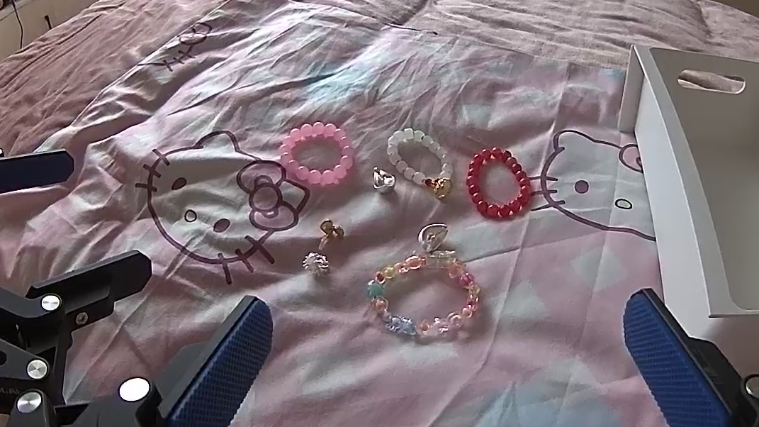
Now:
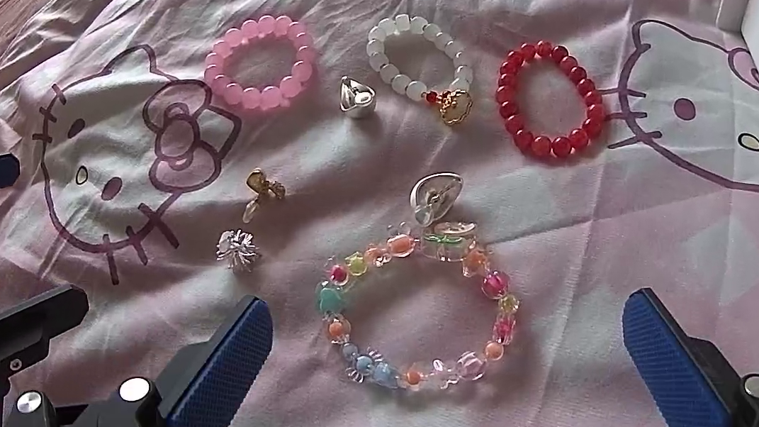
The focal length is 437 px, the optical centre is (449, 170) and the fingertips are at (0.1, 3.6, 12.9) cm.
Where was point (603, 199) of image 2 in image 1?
[526, 238]
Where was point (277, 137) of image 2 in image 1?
[334, 202]
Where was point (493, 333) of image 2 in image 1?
[466, 304]
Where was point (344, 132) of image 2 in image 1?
[376, 201]
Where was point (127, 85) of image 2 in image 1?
[221, 159]
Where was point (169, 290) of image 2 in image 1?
[268, 287]
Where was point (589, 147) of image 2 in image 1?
[520, 210]
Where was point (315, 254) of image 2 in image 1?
[363, 267]
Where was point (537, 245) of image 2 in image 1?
[489, 261]
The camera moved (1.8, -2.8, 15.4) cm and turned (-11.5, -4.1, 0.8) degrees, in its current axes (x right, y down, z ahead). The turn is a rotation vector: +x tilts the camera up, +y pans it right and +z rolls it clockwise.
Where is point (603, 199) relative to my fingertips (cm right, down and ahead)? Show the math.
Match in image 1: (526, 238)
Lens distortion: small
Without the rotation = (526, 238) rotated by (11.5, 4.1, -0.8) degrees = (558, 149)
Disparity in y = 149 - 199 = -50 px
Pixels from centre = 149 - 170 = -21 px
Depth = (focal length × move down - pixels from centre × move ahead) / disparity = (437 × (-2.8) - (-21) × 15.4) / (-50) = (-1223.6 - (-323.4)) / (-50) = -900.2 / (-50) = 18.0 cm
Right of the camera ≈ 6.6 cm
Down from the camera ≈ 1.3 cm
Offset = (right, down, depth) - fingertips = (6.6, 1.3, 18.0) - (0.1, 3.6, 12.9) = (6.5, -2.3, 5.1) cm
Between the fingers? no
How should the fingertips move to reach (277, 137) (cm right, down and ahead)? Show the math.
Match in image 1: (334, 202)
Lens distortion: too large to triangulate
Depth by eye ≈ 21.4 cm
Right of the camera ≈ -9.0 cm
Down from the camera ≈ -1.7 cm
Offset = (right, down, depth) - fingertips = (-9.0, -1.7, 21.4) - (0.1, 3.6, 12.9) = (-9.1, -5.3, 8.5) cm
Between the fingers? no
